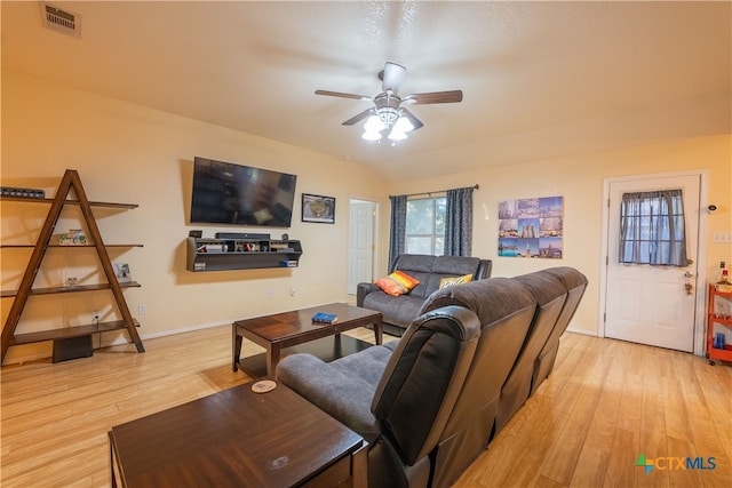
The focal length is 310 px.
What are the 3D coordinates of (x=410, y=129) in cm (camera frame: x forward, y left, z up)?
(275, -39, 100)

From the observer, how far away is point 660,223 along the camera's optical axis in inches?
135

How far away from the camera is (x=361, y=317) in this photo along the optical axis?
2.93 meters

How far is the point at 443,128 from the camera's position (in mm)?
3838

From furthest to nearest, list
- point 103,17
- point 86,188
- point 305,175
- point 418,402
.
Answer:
point 305,175 → point 86,188 → point 103,17 → point 418,402

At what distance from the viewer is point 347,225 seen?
5.48m

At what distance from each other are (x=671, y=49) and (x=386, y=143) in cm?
307

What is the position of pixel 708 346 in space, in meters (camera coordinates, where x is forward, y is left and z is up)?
(3.03, -3.31, -0.99)

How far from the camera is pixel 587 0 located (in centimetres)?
179

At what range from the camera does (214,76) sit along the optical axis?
2.70 m

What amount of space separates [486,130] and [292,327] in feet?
10.5

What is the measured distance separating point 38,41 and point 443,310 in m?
3.38

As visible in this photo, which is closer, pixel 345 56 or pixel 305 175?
pixel 345 56

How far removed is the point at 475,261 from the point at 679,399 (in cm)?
211

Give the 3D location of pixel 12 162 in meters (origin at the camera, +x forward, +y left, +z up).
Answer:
(2.77, 3.13, 0.72)

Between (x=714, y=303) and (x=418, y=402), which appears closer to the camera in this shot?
(x=418, y=402)

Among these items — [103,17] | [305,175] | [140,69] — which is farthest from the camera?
[305,175]

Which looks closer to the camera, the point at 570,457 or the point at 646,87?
the point at 570,457

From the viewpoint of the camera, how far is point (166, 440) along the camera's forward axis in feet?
3.06

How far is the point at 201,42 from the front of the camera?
7.38 feet

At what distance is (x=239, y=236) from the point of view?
412 centimetres

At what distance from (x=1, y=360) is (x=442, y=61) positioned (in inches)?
170

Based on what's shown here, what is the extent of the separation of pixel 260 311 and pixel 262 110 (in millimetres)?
2665
